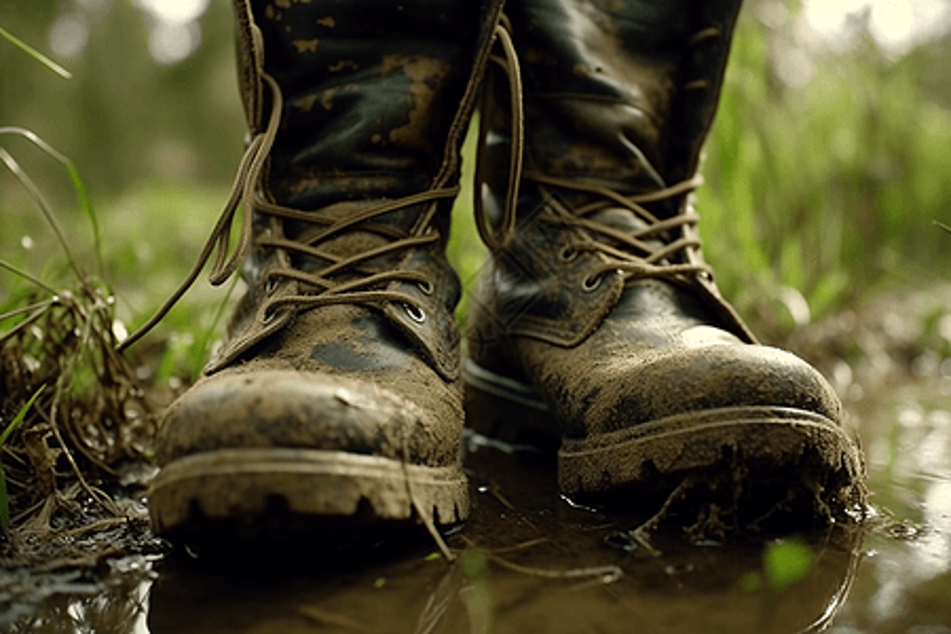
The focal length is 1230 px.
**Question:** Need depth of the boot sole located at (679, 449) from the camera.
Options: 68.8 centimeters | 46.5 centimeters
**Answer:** 46.5 centimeters

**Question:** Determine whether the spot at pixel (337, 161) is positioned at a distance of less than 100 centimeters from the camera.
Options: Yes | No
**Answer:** Yes

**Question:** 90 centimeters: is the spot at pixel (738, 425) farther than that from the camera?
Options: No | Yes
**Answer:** No

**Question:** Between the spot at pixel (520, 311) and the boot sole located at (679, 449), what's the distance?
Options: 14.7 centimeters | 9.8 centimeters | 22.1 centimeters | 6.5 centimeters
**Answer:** 14.7 centimeters

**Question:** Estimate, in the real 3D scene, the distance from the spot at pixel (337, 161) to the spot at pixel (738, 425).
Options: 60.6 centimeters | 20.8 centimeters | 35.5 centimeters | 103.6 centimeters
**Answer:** 20.8 centimeters

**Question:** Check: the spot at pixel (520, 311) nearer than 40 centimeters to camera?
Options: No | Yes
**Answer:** No

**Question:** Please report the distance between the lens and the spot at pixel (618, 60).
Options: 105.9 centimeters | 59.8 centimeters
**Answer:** 59.8 centimeters

